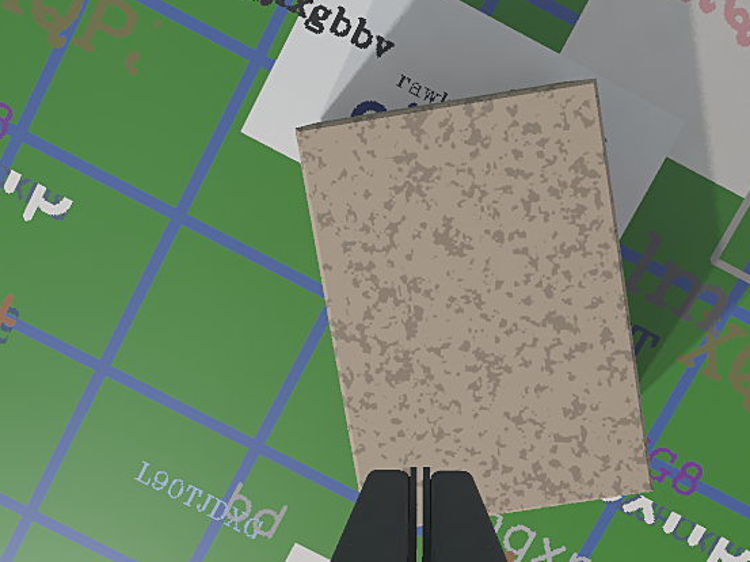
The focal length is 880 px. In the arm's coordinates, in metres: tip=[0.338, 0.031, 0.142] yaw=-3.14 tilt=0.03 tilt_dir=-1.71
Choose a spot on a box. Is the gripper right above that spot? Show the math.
Box: at (480, 295)
Going straight down, the gripper lands at: (419, 373)
Error right in the picture ~ 0.011 m
Error up in the picture ~ 0.016 m
Picture right, in the arm's axes = (cos(yaw), sin(yaw)) = (cos(-3.14), sin(-3.14)) = (-1.000, -0.002)
Picture up, in the arm's axes = (-sin(yaw), cos(yaw)) = (0.002, -1.000)
Move = error right * picture right + error up * picture up = 0.011 * (-1.000, -0.002) + 0.016 * (0.002, -1.000) = (-0.011, -0.016) m
New position = tip + move = (0.338, 0.031) + (-0.011, -0.016) = (0.327, 0.015) m
Distance to move = sqrt((-0.011)**2 + (-0.016)**2) = 0.019 m
Lined up (within 0.02 m)? 0.019 < 0.02, so yes
